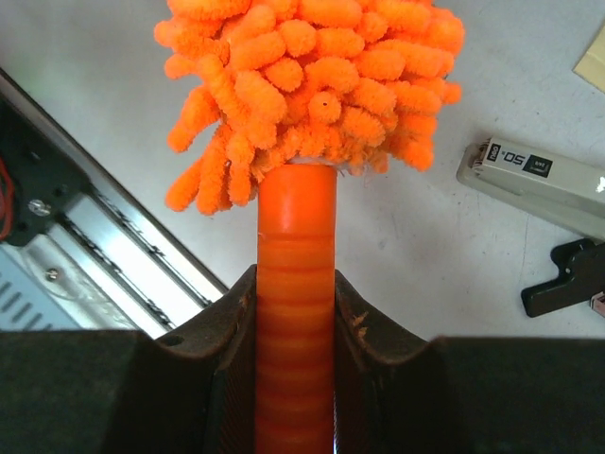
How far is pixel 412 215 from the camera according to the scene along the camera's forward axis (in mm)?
285

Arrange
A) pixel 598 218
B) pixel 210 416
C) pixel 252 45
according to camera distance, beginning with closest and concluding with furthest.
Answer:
pixel 210 416 < pixel 252 45 < pixel 598 218

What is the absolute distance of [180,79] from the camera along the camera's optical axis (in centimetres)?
29.1

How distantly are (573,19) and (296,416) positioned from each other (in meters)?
0.375

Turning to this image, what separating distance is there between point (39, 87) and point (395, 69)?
30.5cm

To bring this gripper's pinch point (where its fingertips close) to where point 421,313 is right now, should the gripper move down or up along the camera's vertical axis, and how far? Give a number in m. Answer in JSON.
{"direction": "down", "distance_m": 0.044}

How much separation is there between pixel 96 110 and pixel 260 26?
0.807 feet

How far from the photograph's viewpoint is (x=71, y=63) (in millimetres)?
291

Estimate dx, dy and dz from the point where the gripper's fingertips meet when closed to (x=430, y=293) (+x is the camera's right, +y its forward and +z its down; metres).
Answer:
(0.098, 0.130, 0.029)

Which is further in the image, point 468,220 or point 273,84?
point 468,220

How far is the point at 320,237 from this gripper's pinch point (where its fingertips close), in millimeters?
41

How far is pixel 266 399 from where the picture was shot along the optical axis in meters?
0.110

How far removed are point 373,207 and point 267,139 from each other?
197mm

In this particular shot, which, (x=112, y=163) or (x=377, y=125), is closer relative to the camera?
(x=377, y=125)

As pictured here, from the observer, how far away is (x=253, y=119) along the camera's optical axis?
10.0cm

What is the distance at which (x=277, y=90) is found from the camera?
9.6 cm

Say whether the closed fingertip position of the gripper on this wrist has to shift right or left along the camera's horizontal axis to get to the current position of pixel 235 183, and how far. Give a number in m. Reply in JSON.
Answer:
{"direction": "left", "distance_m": 0.017}

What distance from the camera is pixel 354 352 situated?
0.073m

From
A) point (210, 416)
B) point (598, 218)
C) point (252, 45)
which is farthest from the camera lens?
point (598, 218)

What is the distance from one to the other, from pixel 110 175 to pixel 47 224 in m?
0.056

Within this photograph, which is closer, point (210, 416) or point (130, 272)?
point (210, 416)

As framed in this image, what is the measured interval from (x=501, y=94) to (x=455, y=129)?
0.049 m

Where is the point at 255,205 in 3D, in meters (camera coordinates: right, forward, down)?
(-0.034, 0.283, -0.019)

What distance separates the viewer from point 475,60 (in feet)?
0.980

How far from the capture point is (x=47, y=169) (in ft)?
0.889

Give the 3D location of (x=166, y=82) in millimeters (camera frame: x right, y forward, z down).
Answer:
(-105, 291, -116)

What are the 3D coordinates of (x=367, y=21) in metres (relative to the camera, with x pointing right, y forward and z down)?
(0.017, 0.099, -0.056)
